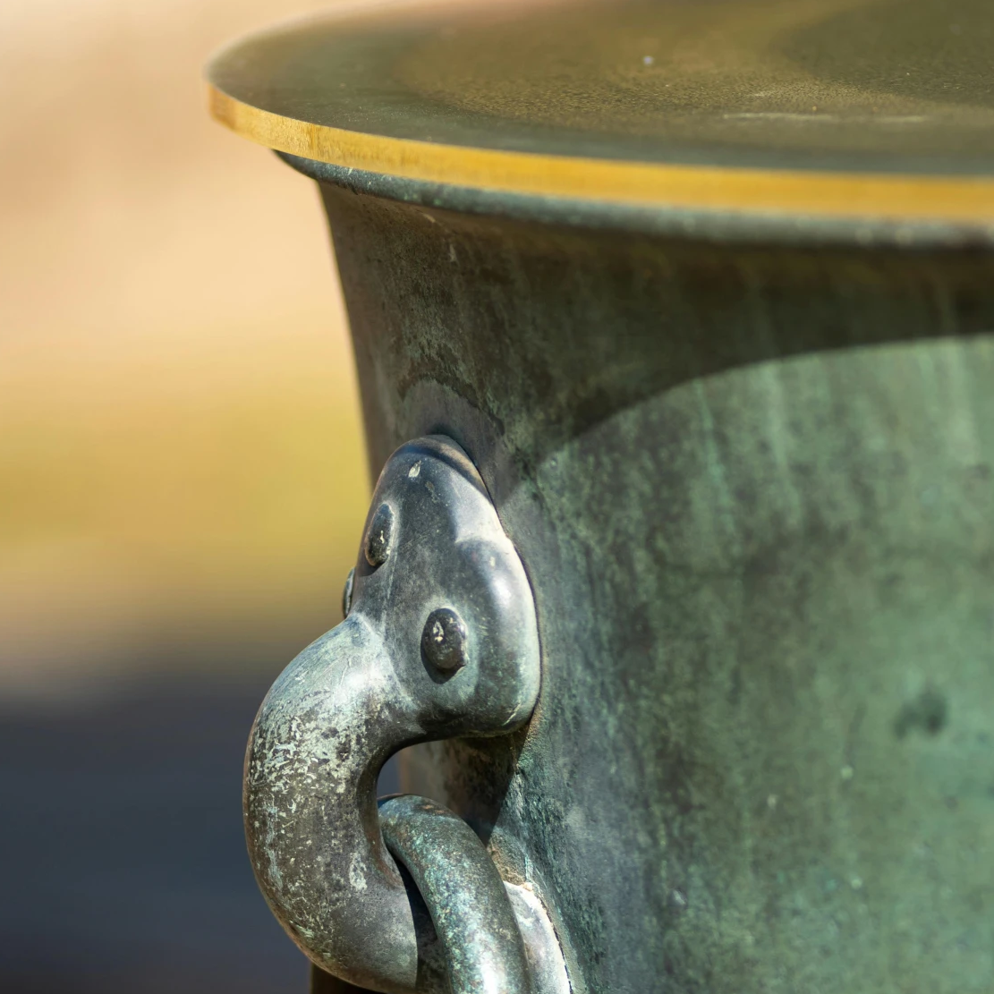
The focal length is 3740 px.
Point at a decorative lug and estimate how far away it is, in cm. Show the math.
Position in the image: (388, 701)
Endpoints: (304, 950), (468, 458)
Size in pixels = sqrt((468 - 304)**2 + (950 - 458)**2) = 519 px
True size ~ 11.1 cm
Depth = focal length * true size / size in pixels = 3740 * 11.1 / 519 = 80.0 cm
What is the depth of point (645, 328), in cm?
73.7
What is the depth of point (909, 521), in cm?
71.1
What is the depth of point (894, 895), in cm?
73.3
